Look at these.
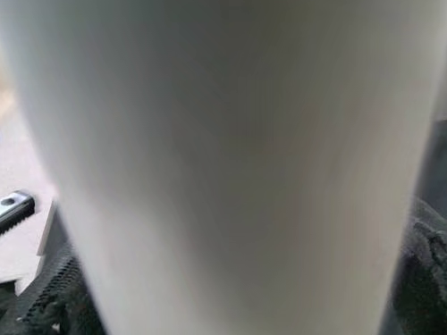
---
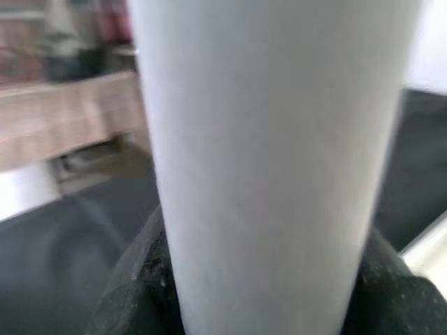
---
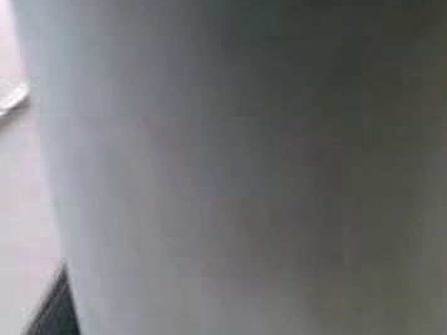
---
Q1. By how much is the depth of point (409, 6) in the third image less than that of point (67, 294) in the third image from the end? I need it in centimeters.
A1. 2.1

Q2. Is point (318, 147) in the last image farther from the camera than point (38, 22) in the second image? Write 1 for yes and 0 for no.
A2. 0

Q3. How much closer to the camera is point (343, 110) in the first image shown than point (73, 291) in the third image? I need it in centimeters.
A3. 2.3

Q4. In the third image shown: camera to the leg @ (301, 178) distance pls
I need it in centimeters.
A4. 4.8

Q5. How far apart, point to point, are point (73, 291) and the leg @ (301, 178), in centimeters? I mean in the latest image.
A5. 3.5

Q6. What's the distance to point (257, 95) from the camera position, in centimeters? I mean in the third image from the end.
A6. 4.1

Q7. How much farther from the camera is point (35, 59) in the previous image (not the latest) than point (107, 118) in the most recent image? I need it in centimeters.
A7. 81.5

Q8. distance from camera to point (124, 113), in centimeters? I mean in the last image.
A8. 4.9

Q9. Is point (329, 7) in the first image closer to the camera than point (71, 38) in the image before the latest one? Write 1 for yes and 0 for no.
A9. 1

